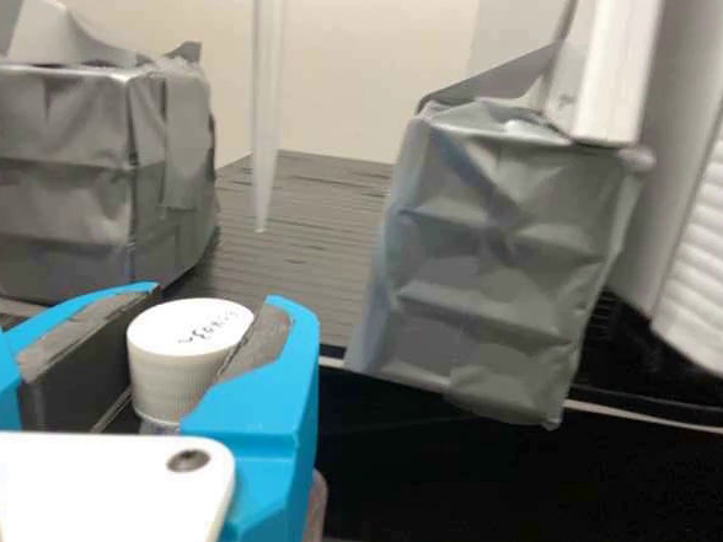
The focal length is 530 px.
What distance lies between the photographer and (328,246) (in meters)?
0.391

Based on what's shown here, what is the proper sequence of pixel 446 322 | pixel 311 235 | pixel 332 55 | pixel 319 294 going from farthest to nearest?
1. pixel 332 55
2. pixel 311 235
3. pixel 319 294
4. pixel 446 322

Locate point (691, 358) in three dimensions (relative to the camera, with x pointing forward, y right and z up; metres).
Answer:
(0.196, 0.119, -0.031)

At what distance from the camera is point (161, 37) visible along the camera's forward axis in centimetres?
82.5

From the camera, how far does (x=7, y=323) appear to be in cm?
28.8

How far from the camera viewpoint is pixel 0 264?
0.865ft

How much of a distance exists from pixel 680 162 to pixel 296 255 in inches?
9.22

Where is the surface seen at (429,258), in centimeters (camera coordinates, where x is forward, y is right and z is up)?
(20.8, 2.7, 0.5)

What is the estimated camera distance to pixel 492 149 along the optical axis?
189 mm

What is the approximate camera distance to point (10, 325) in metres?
0.288

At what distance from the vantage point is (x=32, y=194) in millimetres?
248

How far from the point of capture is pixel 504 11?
37.6cm

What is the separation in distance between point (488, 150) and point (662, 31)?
101 millimetres

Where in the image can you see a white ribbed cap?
[187,338]

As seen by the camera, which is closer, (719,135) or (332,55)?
(719,135)

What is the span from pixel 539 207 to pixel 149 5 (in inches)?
32.46

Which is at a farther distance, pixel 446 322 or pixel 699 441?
pixel 699 441

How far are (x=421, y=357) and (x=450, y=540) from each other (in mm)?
123
